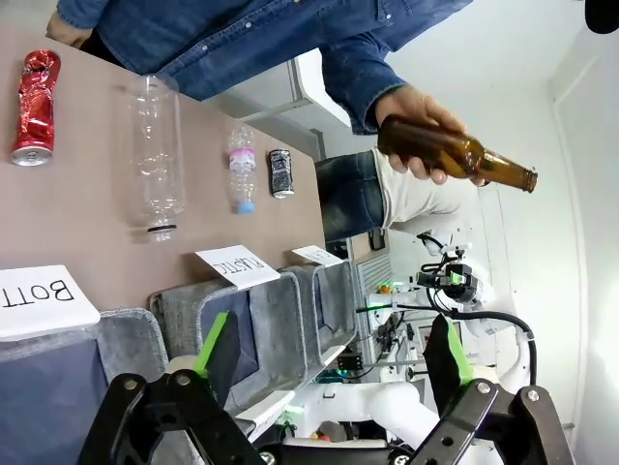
Query: To focus on the black can at (280,159) instead of the red can at (33,147), should a photographer set the lens nearer or farther?
Result: farther
Query: A rope from the camera is just long enough to reach the red can at (33,147). Would it reach the black can at (280,159) too?
Result: no
Query: A person stands opposite the camera, facing it. Is 'reach left from the black can at (280,159)' the right advice for getting the red can at (33,147)?
Result: no
Query: If a visual-servo error is the red can at (33,147)'s pixel position minus the black can at (280,159)'s, does the x part of that error point right or left?
Result: left
